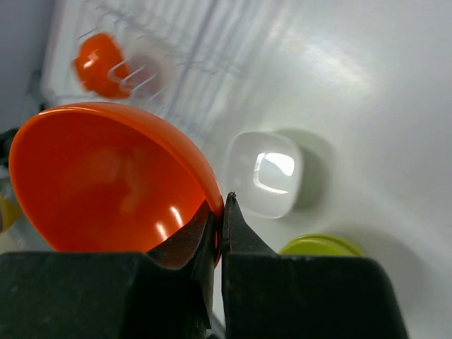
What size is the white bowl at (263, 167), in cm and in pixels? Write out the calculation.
True size ≈ 10.2 cm
Opposite edges: (251, 211), (274, 134)
Size in pixels = sqrt((274 - 251)^2 + (211 - 134)^2) = 80 px
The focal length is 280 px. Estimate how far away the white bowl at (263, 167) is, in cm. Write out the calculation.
Depth = focal length * true size / size in pixels = 280 * 10.2 / 80 = 35.7 cm
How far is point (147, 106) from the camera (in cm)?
51.0
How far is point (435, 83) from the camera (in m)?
0.270
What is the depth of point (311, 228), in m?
0.354
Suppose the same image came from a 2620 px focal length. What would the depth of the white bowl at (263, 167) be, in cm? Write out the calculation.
Depth = focal length * true size / size in pixels = 2620 * 10.2 / 80 = 334.0 cm
